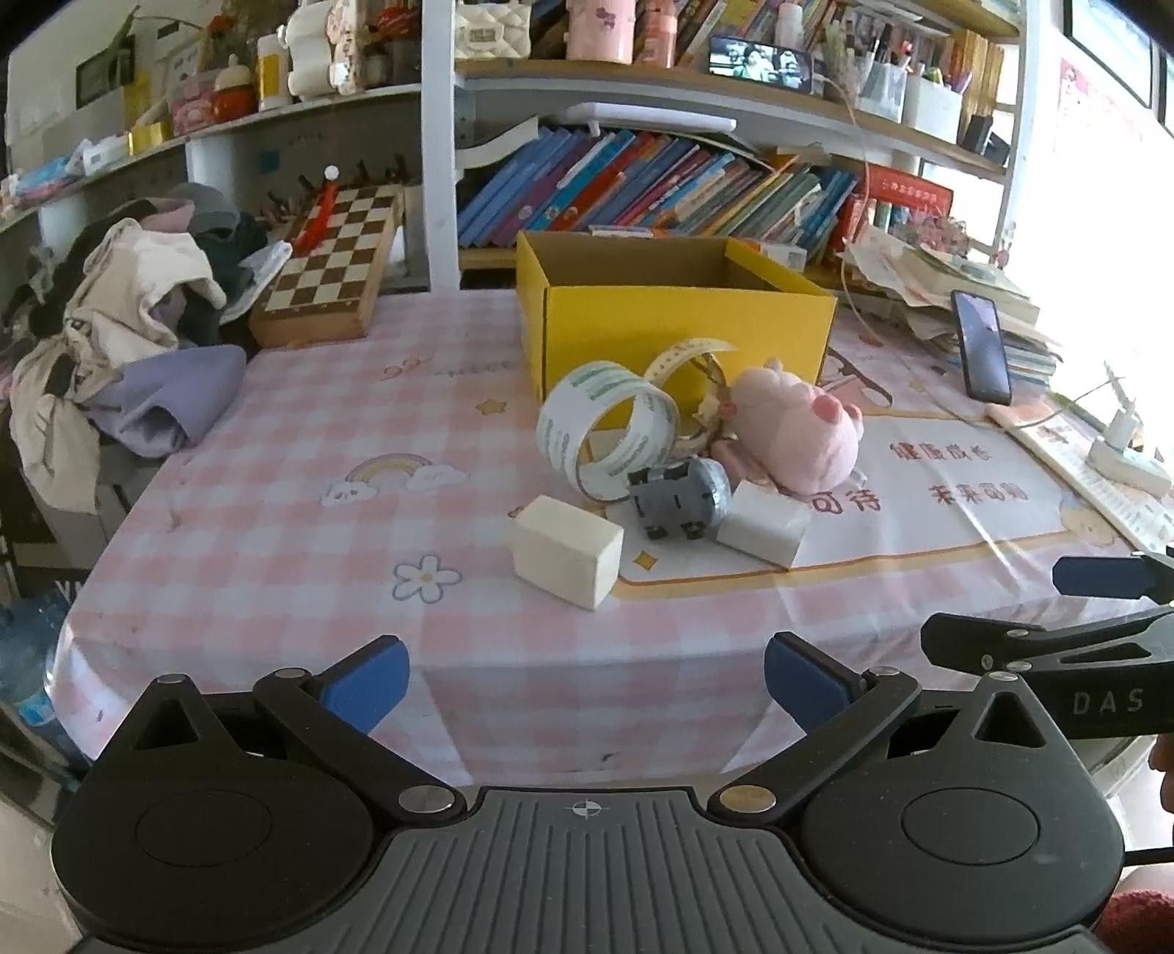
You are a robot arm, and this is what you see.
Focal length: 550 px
- If the photo were rotated 90 degrees counterclockwise, would the cream block @ <569, 550> appear above or below the pink plush toy @ <799, 432>?
- Below.
- To get the white charger out of the picture by the longest sideways route, do I slide it right or left?
- Left.
